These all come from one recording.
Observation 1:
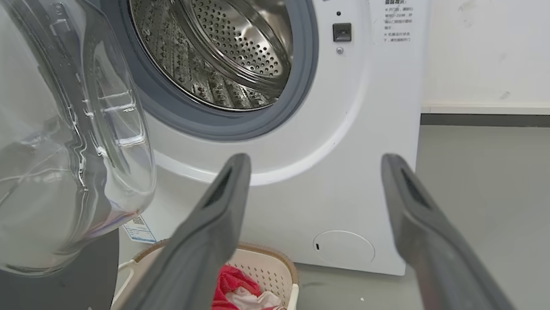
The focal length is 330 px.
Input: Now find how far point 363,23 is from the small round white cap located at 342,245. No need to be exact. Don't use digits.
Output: thirty-nine centimetres
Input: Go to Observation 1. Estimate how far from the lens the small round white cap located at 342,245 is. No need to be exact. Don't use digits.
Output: sixty centimetres
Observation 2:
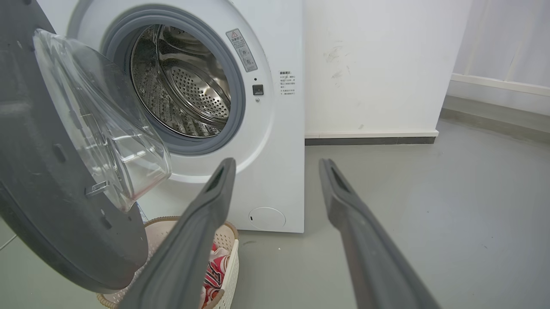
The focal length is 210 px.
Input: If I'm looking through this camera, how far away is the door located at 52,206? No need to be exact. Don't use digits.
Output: sixteen centimetres
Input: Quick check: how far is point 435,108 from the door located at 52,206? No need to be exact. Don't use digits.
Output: one hundred thirty centimetres
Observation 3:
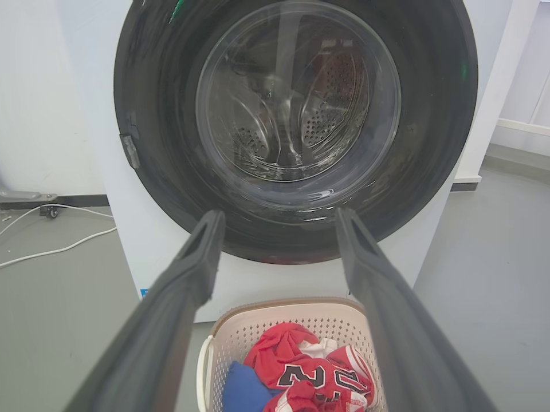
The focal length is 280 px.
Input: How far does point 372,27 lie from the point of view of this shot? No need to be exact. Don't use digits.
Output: thirty-four centimetres
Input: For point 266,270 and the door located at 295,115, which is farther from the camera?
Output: point 266,270
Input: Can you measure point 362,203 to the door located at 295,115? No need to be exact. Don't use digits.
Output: nineteen centimetres
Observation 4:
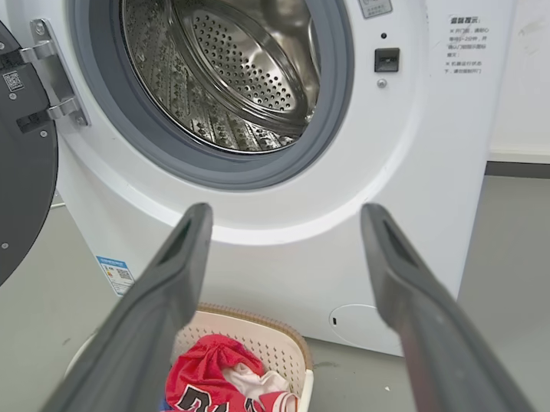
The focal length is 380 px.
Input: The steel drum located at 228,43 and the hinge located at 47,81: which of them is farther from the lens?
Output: the steel drum
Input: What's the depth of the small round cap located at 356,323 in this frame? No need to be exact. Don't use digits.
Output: fifty-seven centimetres
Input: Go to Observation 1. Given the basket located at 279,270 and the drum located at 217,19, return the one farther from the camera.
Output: the drum
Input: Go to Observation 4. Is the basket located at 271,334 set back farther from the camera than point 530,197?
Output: nope
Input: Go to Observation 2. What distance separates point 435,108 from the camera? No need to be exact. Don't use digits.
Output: one hundred centimetres
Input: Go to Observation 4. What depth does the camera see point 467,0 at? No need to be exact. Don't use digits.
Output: twenty-eight centimetres
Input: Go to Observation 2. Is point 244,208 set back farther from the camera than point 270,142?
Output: yep
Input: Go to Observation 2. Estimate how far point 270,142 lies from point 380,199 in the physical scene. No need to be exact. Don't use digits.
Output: fifty-five centimetres
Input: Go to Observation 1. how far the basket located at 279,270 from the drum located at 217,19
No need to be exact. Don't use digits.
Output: sixty-one centimetres
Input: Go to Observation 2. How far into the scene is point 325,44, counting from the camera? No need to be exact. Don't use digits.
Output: ninety-two centimetres
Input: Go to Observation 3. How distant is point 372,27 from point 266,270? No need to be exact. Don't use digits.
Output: forty-five centimetres
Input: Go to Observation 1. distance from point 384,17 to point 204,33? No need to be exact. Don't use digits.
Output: sixty-two centimetres
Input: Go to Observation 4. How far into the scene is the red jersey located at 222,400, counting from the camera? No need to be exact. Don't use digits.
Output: fifty-one centimetres
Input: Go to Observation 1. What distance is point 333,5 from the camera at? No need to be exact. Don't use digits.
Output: thirty-eight centimetres
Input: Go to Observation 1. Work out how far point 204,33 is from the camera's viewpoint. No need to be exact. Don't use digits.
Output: eighty-six centimetres
